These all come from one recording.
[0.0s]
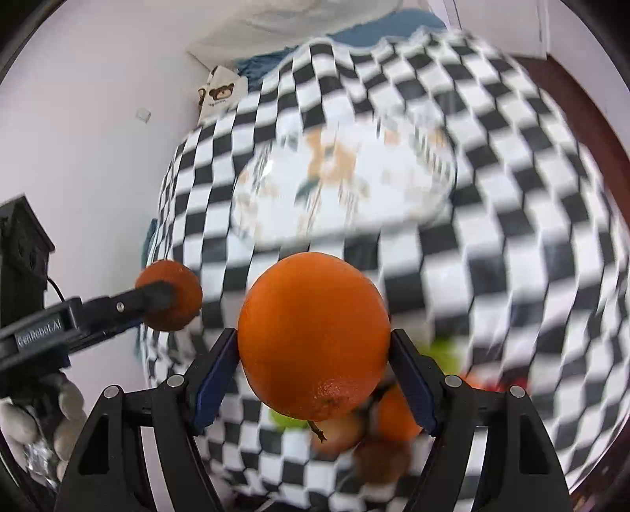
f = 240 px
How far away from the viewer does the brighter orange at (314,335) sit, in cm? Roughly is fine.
9
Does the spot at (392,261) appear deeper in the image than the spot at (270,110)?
No.
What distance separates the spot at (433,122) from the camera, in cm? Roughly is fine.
18
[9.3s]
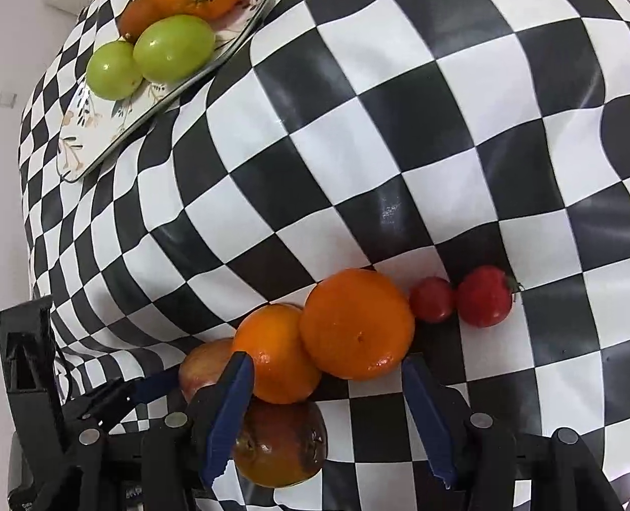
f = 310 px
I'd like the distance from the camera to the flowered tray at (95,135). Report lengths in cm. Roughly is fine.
27
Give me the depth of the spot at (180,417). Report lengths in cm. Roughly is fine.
7
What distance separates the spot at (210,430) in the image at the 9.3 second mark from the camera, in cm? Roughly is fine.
7
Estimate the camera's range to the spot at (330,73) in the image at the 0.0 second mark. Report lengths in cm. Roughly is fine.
28
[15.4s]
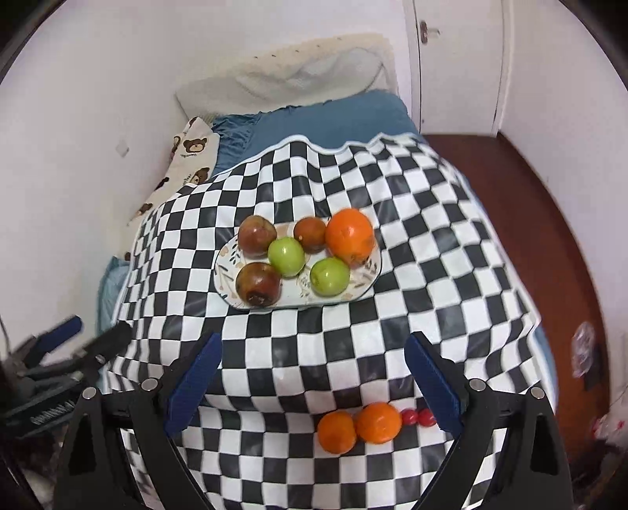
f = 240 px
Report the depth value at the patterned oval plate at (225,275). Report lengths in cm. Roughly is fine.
42
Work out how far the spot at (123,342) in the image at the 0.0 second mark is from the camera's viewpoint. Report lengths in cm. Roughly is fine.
51
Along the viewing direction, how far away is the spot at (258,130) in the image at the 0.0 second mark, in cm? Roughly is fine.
33
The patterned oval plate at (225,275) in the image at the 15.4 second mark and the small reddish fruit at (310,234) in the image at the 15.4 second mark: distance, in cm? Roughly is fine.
17
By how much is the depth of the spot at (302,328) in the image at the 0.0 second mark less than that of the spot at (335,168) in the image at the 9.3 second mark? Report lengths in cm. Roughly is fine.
6
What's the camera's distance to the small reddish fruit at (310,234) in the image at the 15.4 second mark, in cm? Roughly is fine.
40
